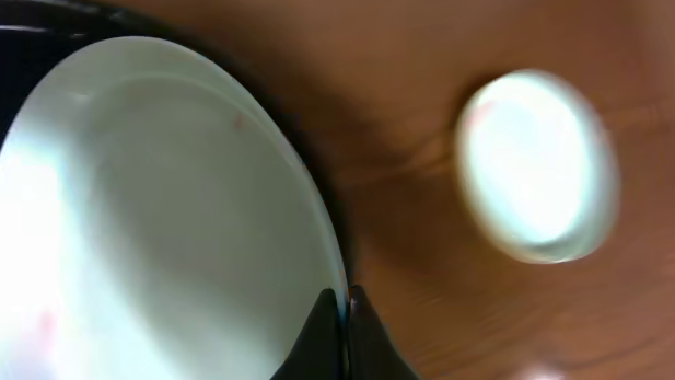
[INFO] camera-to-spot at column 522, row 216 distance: 33.8 centimetres
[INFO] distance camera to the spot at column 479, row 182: 32.4 centimetres
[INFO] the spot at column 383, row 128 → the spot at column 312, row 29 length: 9.9 centimetres
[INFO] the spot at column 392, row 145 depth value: 29.6 centimetres
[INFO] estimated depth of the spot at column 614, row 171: 40.7 centimetres
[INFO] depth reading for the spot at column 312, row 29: 28.5 centimetres
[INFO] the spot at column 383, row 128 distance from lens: 29.6 centimetres
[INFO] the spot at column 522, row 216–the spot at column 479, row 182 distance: 5.8 centimetres
